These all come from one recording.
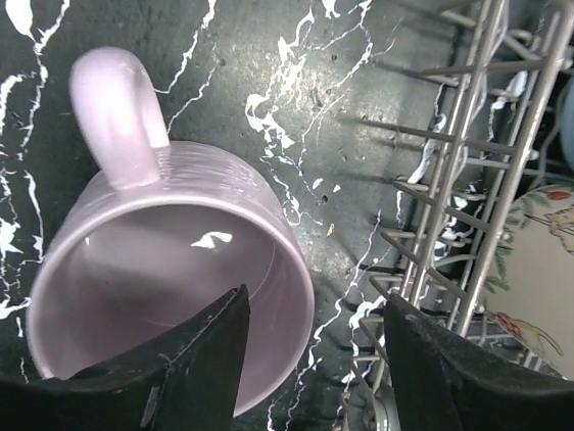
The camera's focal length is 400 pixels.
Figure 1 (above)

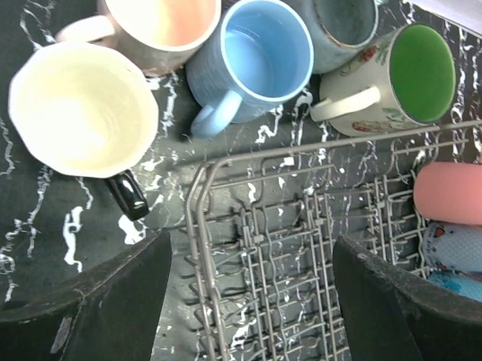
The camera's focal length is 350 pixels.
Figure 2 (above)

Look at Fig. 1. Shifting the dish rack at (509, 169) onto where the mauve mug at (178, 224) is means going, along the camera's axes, 13.3 centimetres left, 1.5 centimetres down and 6.0 centimetres forward.
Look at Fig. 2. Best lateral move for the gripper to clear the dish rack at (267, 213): left.
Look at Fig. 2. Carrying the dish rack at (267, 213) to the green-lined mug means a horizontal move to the right in the frame.
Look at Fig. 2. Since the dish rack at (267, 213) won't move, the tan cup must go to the right in the image to meet it.
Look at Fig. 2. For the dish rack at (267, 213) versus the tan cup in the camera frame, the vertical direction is down.
